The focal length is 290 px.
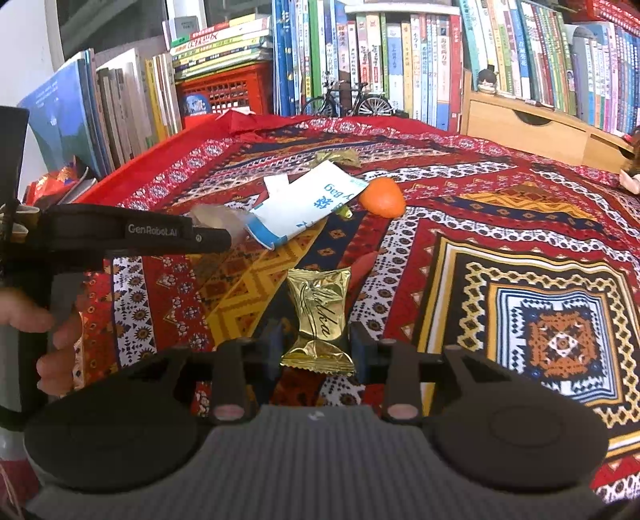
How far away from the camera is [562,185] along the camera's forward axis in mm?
318

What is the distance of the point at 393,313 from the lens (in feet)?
0.63

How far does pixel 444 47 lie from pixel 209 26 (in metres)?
0.71

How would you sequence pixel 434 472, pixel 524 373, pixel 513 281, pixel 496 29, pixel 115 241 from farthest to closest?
1. pixel 496 29
2. pixel 513 281
3. pixel 524 373
4. pixel 115 241
5. pixel 434 472

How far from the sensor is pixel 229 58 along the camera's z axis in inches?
18.61

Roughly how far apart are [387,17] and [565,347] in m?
0.55

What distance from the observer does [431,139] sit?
1.448 feet

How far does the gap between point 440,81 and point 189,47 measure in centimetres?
52.6

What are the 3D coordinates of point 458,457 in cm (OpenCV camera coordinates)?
(2.6, 3.7, 4.0)

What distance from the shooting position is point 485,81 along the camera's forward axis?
15.12 inches

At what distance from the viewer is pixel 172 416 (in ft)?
0.17

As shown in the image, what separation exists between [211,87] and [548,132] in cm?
65.7

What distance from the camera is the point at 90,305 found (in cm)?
21.7

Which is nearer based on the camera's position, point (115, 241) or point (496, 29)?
point (115, 241)

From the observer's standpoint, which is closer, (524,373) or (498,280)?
(524,373)

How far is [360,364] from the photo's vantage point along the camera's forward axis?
9.7cm

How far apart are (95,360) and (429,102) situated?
610mm

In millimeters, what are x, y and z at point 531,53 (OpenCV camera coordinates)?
(399, -374, 345)

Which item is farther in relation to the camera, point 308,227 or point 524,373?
point 308,227

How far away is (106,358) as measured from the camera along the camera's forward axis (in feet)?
0.57

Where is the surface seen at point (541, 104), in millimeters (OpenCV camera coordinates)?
(409, -273, 374)

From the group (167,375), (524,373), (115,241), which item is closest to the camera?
(167,375)

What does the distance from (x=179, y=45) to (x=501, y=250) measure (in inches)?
28.32
